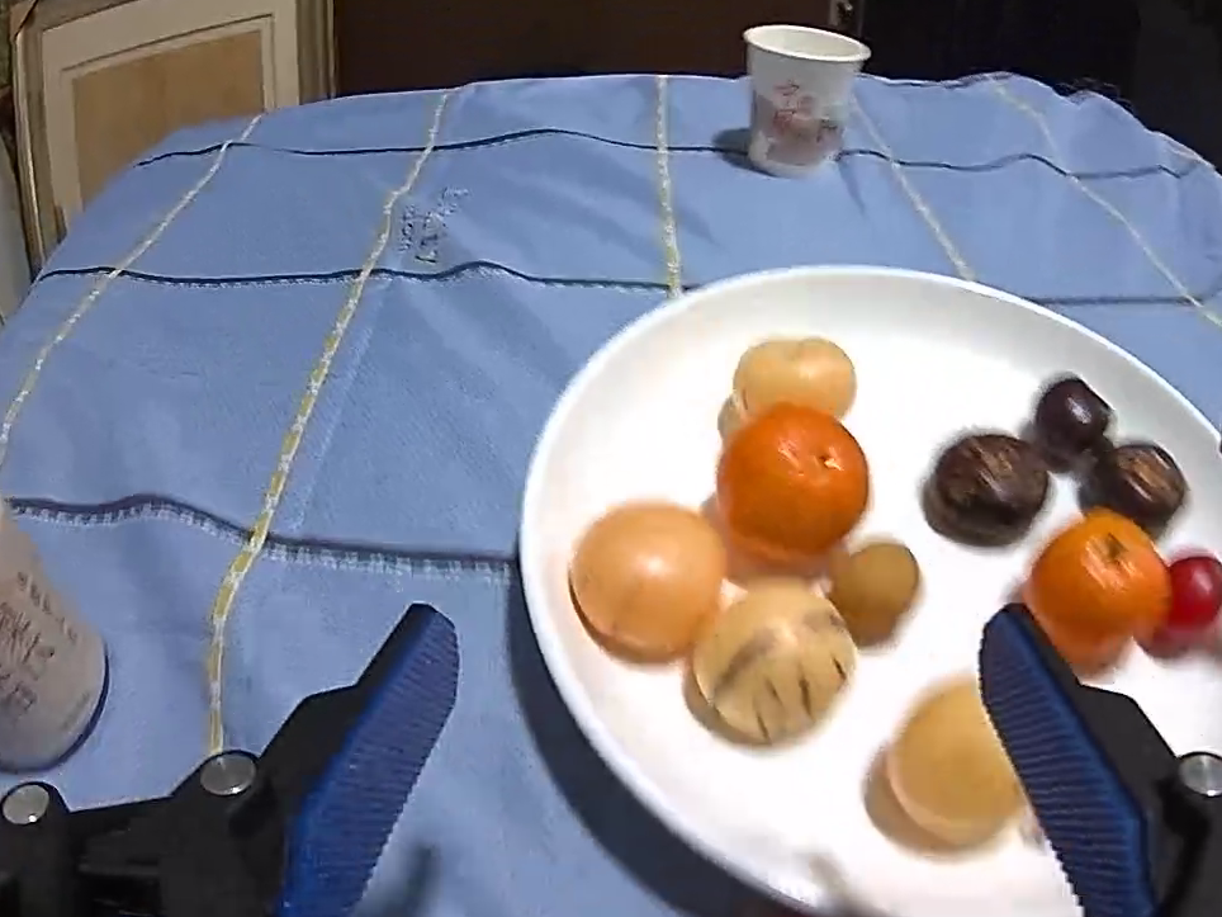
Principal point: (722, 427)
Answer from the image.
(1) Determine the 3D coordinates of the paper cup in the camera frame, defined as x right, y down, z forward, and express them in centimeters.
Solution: (4.9, -19.4, 41.3)
